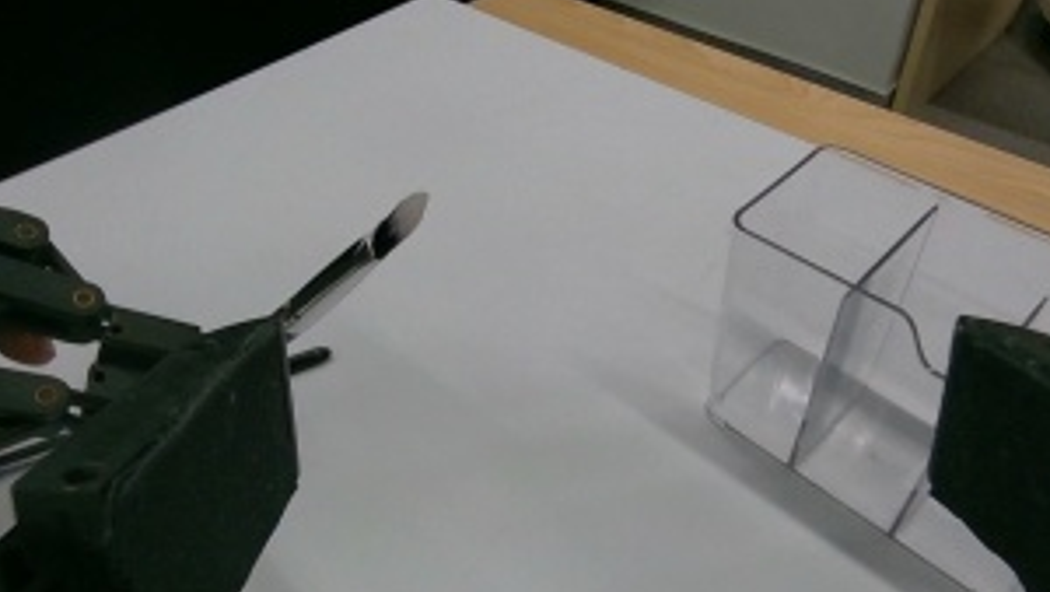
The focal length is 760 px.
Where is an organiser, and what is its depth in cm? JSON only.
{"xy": [859, 296], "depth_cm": 22.0}
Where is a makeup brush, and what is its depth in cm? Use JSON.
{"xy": [337, 278], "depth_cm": 14.8}
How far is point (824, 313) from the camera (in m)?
0.234
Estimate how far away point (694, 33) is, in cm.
167.8
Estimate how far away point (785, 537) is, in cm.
27.3
